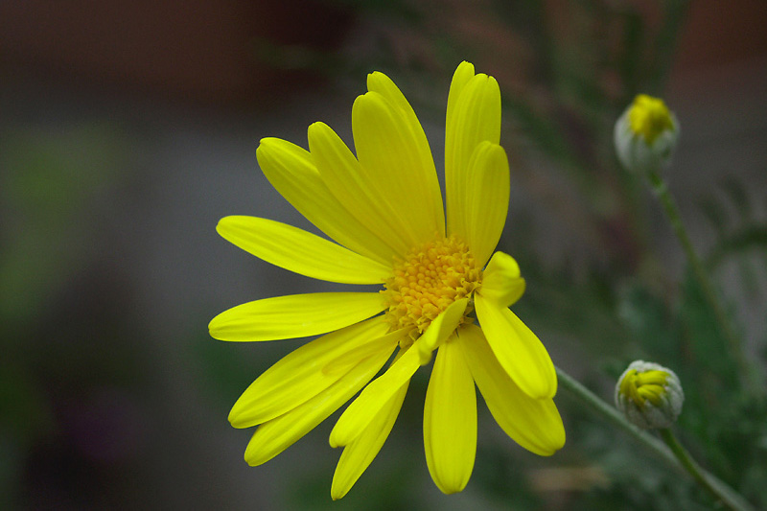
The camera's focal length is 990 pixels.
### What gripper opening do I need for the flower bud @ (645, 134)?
The width across the flower bud @ (645, 134) works out to 0.8 centimetres.

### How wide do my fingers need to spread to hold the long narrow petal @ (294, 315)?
The long narrow petal @ (294, 315) is approximately 0.6 centimetres in width.

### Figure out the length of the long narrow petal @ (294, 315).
The physical length of the long narrow petal @ (294, 315) comes to roughly 2.3 centimetres.

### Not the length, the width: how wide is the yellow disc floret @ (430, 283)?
In reality, the yellow disc floret @ (430, 283) is 1.4 centimetres wide.

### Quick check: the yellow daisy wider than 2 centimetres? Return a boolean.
true

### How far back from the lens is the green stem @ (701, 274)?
The camera is separated from the green stem @ (701, 274) by 13.1 centimetres.

